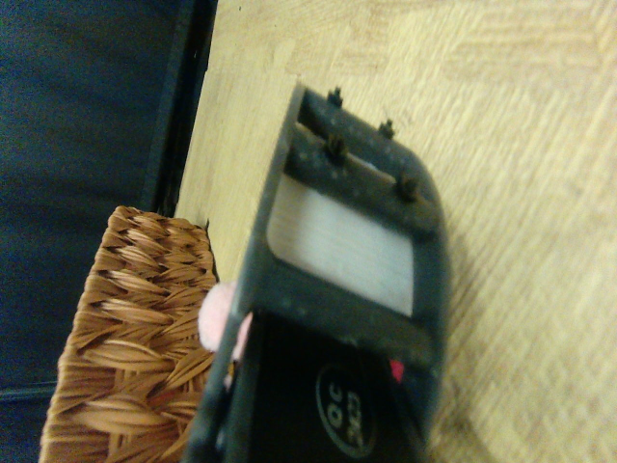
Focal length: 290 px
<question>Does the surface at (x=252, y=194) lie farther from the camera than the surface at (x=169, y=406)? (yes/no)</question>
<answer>Yes</answer>
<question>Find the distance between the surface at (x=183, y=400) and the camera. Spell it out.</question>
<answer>One hundred twenty-five millimetres</answer>
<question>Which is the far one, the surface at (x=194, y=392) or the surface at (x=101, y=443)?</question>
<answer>The surface at (x=194, y=392)</answer>
